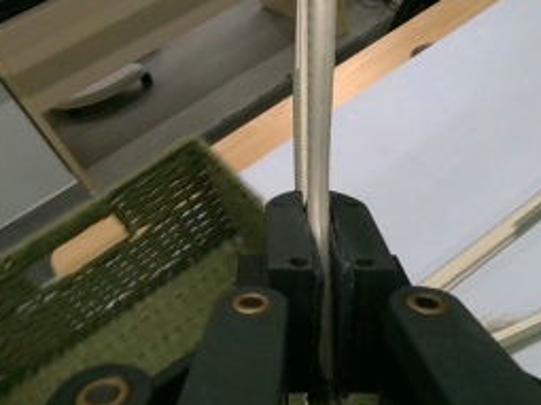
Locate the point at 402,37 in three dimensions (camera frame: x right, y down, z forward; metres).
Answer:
(0.189, -0.238, 0.662)

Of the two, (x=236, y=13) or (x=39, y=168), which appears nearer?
(x=39, y=168)

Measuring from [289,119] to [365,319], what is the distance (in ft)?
1.73

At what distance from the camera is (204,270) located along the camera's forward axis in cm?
42.8

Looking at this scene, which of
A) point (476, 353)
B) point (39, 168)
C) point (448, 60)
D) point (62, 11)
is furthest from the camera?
point (39, 168)

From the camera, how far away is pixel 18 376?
394mm

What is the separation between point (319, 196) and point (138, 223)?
0.32 m

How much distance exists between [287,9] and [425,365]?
2163 millimetres

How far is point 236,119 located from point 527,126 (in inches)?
49.22

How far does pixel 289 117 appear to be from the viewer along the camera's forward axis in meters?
0.60

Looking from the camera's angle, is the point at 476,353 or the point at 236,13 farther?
the point at 236,13

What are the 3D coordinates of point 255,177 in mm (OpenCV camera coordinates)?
(-17, -28, 507)

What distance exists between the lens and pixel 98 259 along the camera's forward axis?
1.251ft

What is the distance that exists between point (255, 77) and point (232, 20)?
565 millimetres

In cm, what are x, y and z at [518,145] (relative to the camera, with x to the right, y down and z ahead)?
(24.1, -5.6, 44.8)

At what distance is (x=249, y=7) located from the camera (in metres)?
2.25

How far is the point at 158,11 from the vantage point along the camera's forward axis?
1434mm

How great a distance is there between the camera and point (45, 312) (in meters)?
0.38

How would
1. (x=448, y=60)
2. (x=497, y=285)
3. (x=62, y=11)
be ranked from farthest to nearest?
(x=62, y=11) → (x=448, y=60) → (x=497, y=285)

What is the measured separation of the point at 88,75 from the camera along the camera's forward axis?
1.40m

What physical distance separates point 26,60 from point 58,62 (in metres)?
0.09

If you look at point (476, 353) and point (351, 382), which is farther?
point (351, 382)

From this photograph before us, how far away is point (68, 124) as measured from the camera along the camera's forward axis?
1896 millimetres
